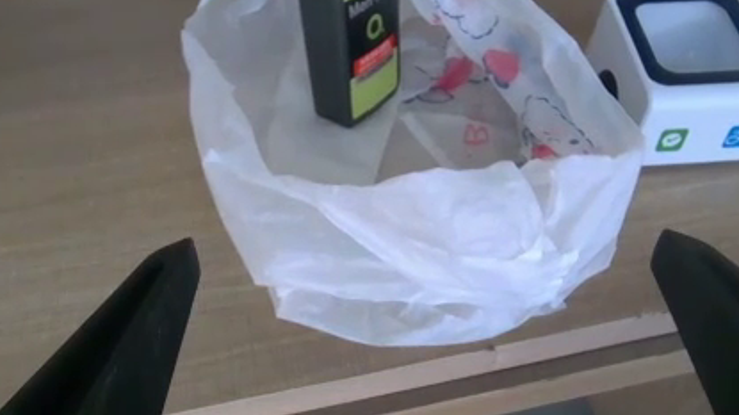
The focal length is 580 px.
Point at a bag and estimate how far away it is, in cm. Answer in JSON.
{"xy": [426, 223], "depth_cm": 22.7}
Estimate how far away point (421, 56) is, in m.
0.431
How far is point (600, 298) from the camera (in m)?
0.329
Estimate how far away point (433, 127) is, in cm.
39.5
